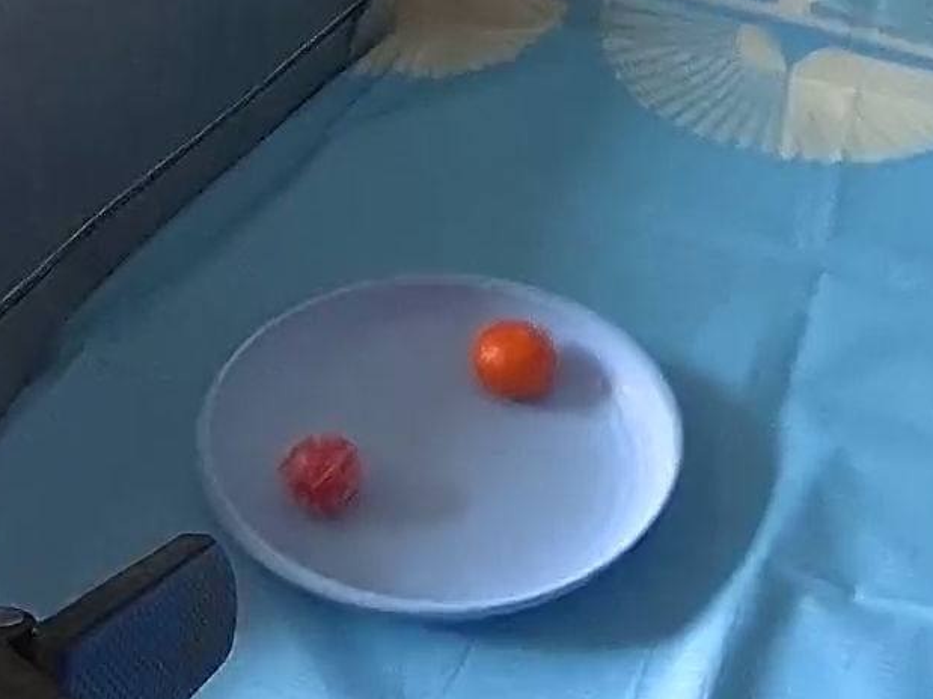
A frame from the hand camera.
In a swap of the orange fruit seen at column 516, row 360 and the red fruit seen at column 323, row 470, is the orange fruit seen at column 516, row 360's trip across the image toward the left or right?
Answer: Left.
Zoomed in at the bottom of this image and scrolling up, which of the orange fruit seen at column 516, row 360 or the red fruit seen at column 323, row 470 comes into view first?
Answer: The red fruit.
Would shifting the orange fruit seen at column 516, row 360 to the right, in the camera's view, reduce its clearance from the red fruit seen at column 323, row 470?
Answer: No.
